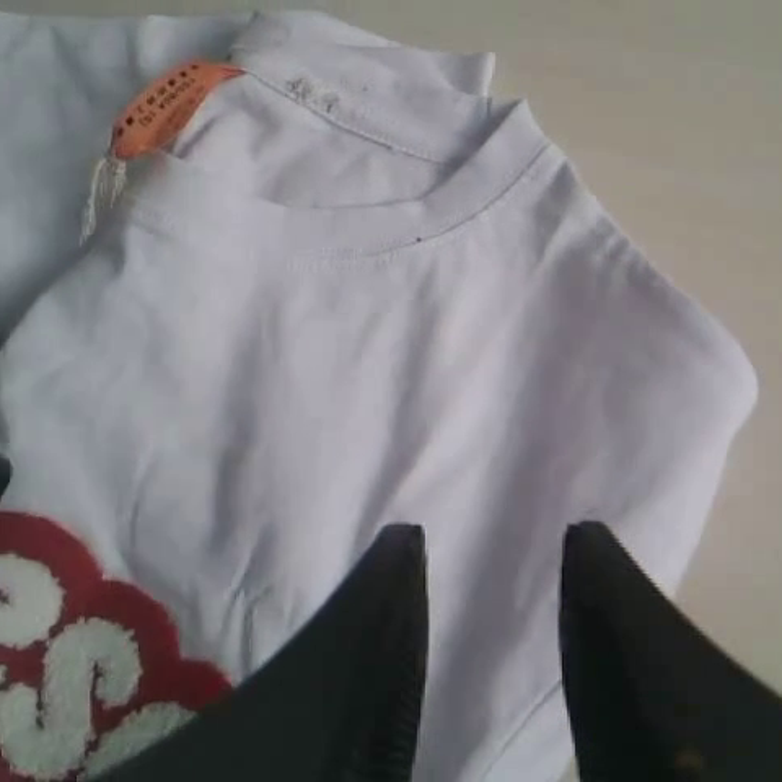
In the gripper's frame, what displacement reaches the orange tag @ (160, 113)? left 11.9 cm; up 5.5 cm; forward 20.8 cm
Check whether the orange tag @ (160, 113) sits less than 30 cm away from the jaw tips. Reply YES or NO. YES
